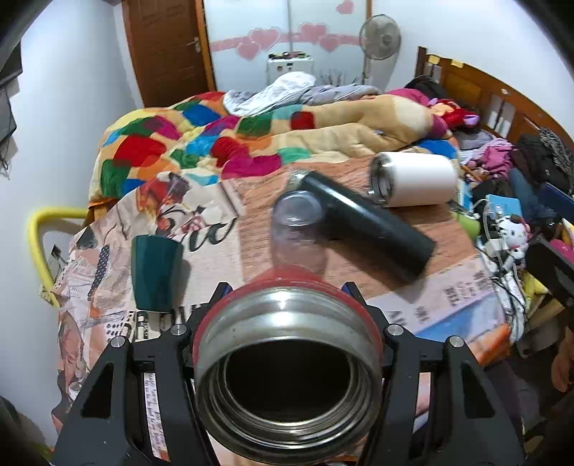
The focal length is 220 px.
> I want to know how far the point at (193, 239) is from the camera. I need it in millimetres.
313 mm.
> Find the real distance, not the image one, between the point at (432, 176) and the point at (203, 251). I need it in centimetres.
35.3 cm.
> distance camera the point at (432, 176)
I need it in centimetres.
26.8 cm.
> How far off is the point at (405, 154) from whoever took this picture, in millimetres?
281 mm.
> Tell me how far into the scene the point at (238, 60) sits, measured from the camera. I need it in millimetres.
1483 mm.
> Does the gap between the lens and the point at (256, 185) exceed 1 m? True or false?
False.
